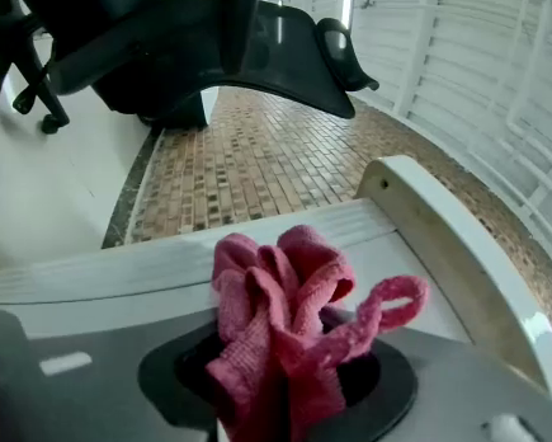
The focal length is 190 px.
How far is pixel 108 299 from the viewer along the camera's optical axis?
11.8cm

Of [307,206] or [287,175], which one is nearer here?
[307,206]

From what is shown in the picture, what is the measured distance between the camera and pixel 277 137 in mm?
1319

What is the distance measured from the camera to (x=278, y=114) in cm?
166.6

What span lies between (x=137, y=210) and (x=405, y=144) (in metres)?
1.981

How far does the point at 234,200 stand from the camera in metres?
0.870

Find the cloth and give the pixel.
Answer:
(279, 338)

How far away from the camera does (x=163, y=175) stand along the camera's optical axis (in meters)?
0.988

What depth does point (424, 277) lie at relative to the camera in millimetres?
138

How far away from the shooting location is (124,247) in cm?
15.0

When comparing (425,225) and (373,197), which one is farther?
(373,197)

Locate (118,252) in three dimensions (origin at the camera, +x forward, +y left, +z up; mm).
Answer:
(146, 143, -30)

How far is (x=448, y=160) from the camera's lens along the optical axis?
1273mm

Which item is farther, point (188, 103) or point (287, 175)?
point (188, 103)

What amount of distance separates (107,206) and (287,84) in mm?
928

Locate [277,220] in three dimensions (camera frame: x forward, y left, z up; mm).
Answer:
(177, -1, 1)

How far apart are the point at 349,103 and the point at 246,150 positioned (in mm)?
787

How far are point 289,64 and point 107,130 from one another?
0.991 metres
